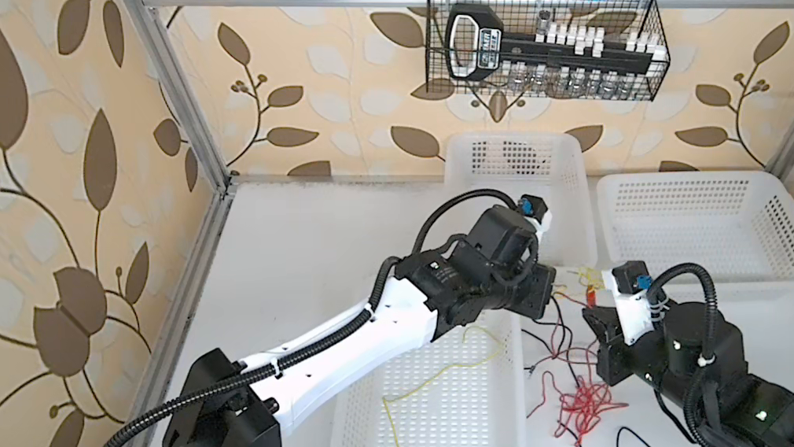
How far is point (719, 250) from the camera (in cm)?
111.2
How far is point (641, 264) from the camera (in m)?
0.642
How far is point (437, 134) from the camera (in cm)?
117.3
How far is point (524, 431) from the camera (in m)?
0.787
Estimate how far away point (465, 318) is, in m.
0.591
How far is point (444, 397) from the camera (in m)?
0.923
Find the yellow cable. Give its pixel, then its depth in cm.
(486, 360), 94.9 cm
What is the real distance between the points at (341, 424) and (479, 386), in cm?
23.6
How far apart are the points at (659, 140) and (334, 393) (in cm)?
91.8
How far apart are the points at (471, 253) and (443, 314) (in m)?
0.087
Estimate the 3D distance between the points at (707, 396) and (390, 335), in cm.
31.1
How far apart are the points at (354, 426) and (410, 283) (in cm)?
36.9
